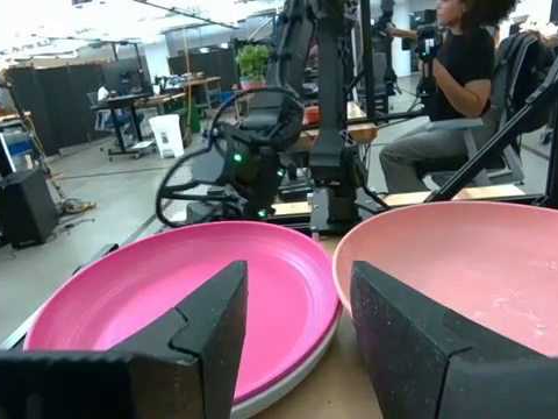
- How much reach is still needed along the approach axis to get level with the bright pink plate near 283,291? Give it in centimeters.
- 13.8 centimeters
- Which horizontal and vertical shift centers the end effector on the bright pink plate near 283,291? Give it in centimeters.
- left by 0.1 centimeters / down by 9.0 centimeters
